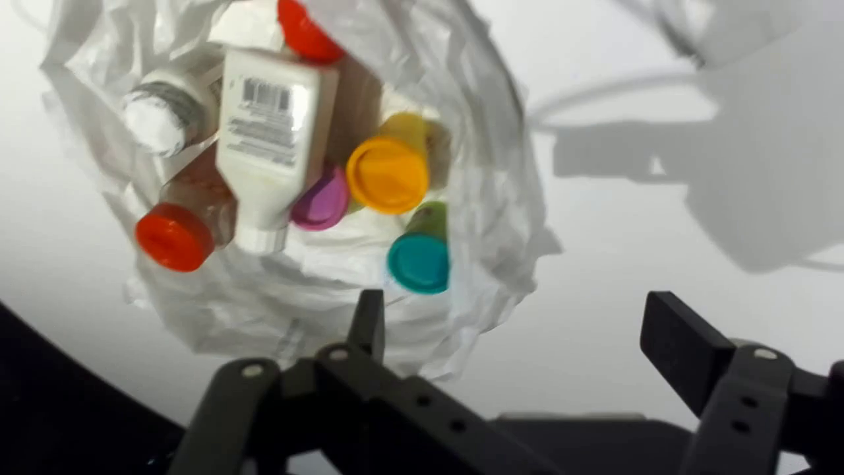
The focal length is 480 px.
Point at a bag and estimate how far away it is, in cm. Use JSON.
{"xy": [250, 307], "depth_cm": 38.2}
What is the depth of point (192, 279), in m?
0.362
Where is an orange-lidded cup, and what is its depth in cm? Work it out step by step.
Pixel: (388, 175)
Edge pixels: (388, 119), (388, 214)
Apparent size = 214 - 119 = 95 px
True size: about 6.0 cm
Depth = focal length * true size / apparent size = 480 * 6.0 / 95 = 30.3 cm
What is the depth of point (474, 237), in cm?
30.0
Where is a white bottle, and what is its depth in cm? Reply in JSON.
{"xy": [279, 91], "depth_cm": 26.8}
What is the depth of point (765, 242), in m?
0.334
